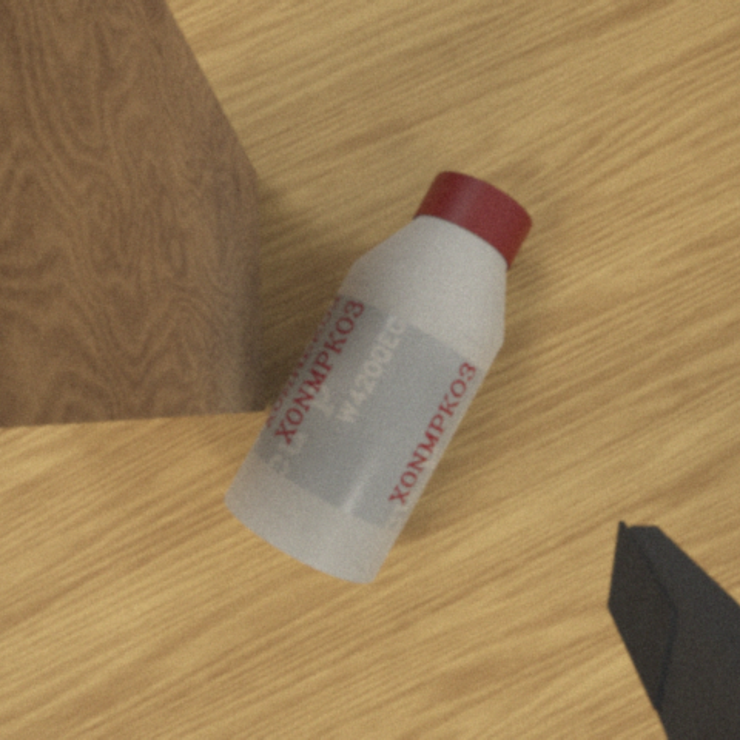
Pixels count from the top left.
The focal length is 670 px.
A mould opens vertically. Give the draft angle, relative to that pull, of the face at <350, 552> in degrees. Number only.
56

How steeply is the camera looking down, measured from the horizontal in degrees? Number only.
87

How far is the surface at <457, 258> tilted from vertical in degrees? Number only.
64

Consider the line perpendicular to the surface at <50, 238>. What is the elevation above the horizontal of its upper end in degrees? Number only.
0

